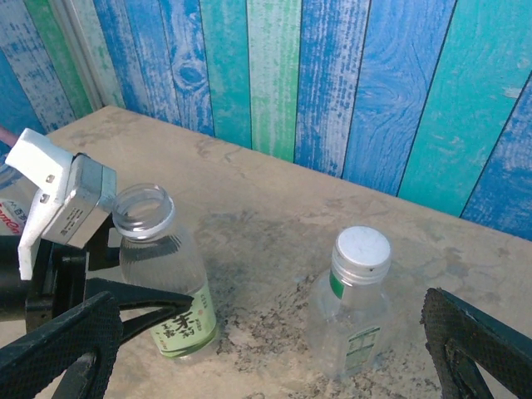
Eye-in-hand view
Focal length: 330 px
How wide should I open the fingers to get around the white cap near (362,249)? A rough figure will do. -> roughly 4 centimeters
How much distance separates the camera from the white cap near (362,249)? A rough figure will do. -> Estimated at 22 centimeters.
